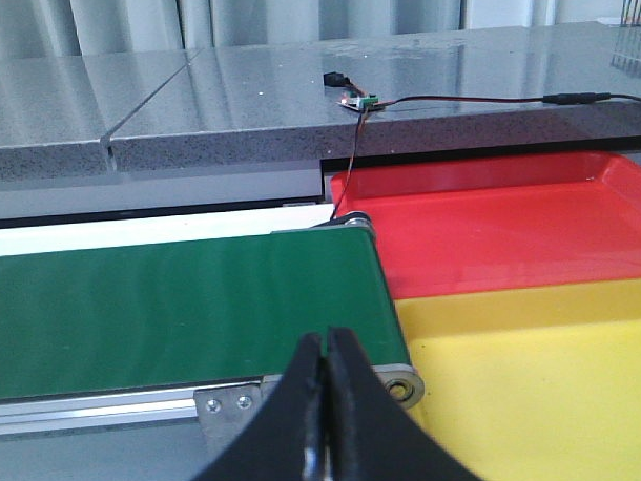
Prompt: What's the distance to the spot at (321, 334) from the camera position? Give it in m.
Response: Maybe 0.286 meters.

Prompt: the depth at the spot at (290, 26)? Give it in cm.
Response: Looks like 114.1 centimeters.

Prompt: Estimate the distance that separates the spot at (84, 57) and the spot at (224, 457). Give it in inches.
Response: 45.8 inches or so.

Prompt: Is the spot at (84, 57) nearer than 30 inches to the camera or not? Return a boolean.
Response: false

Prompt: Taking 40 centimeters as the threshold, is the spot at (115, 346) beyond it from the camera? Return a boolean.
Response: false

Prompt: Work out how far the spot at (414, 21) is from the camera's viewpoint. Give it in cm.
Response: The depth is 115.7 centimeters.

